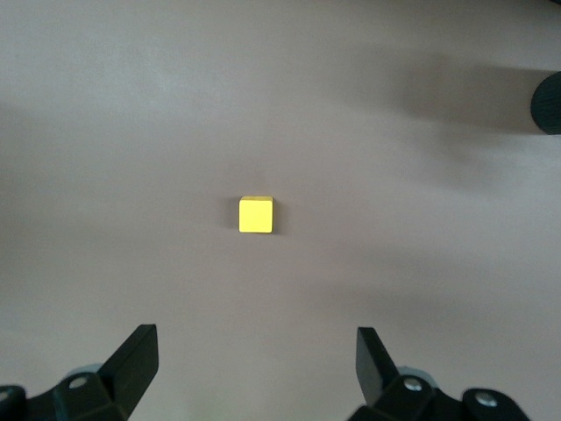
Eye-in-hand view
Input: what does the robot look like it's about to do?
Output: It looks like the gripper is lining up to pick up the small yellow object.
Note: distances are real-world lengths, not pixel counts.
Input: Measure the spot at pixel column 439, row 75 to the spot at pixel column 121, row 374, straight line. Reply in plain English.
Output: 57.0cm or so.
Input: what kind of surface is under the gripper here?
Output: Plain, smooth, light grey surface
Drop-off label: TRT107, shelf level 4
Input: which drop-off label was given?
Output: TRT107
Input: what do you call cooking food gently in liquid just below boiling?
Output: Simmering
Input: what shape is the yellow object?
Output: It's shaped like a small cube.
